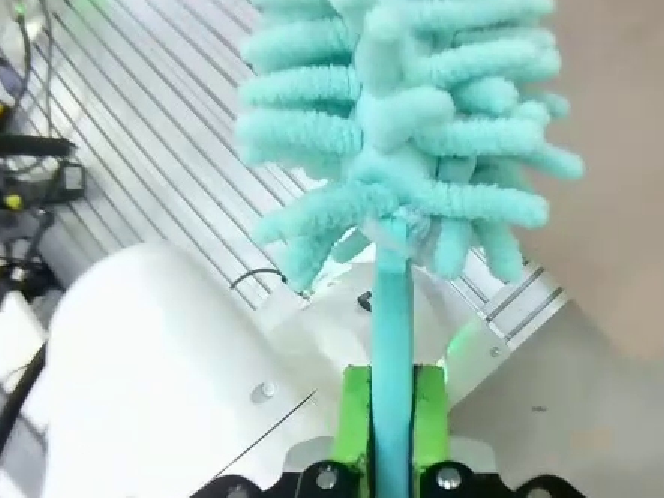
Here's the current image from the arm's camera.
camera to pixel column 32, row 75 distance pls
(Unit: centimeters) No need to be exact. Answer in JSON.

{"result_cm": 76}

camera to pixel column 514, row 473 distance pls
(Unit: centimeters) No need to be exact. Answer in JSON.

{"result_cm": 126}

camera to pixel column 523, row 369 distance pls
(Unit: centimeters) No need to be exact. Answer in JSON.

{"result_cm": 124}

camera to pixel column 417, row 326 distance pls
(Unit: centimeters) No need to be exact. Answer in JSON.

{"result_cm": 53}

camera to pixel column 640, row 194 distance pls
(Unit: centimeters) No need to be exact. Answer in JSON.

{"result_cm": 38}

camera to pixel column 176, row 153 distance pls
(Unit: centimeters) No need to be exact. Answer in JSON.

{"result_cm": 68}

